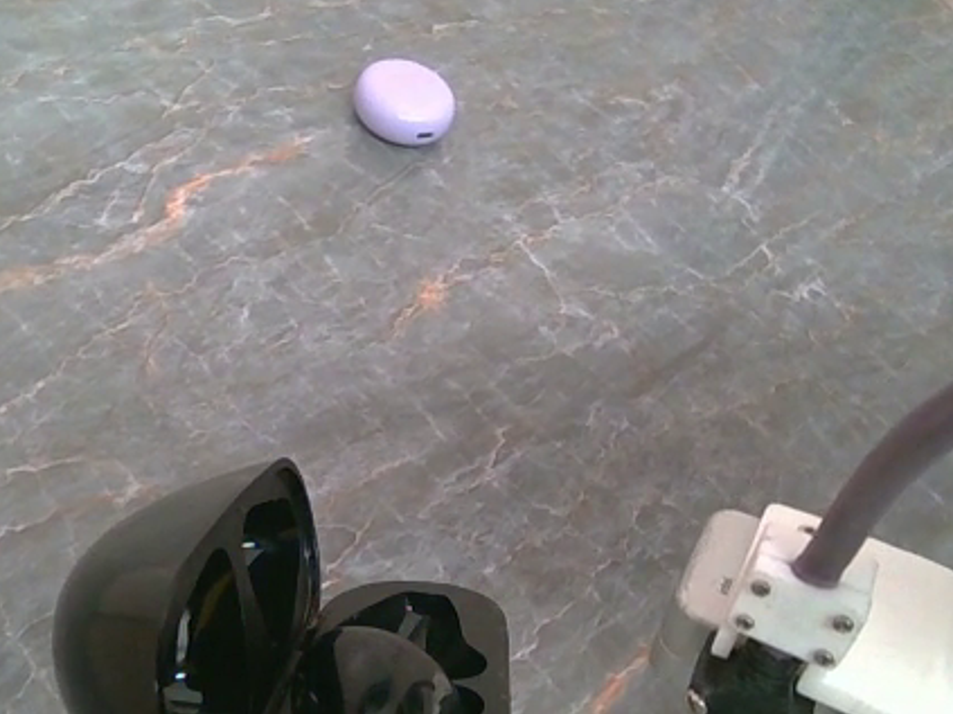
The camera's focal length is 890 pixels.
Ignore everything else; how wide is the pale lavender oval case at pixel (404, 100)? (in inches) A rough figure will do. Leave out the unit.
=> 2
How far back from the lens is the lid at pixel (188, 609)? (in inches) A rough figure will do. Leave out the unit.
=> 3
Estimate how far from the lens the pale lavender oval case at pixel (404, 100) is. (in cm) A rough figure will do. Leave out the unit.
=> 42
